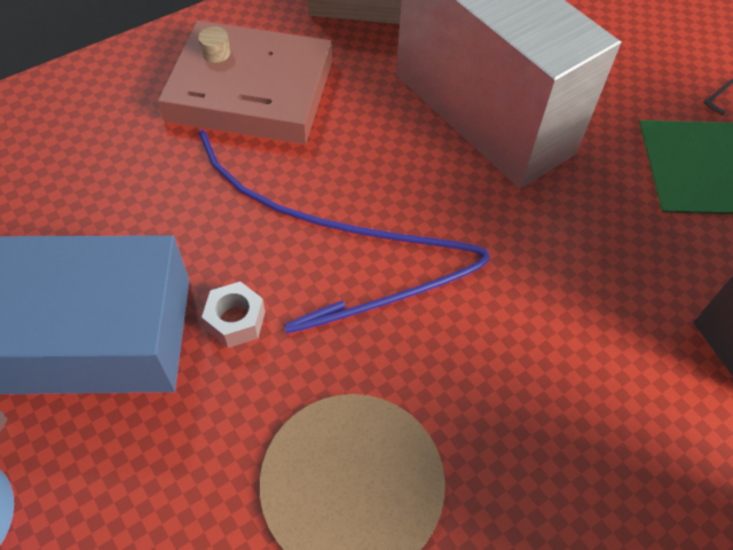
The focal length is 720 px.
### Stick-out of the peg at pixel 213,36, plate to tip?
15 mm.

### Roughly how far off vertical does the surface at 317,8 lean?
0°.

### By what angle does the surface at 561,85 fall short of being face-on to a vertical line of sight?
90°.

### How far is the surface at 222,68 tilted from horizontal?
1°.

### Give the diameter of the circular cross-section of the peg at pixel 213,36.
21 mm.

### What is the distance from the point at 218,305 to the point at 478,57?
229 mm.

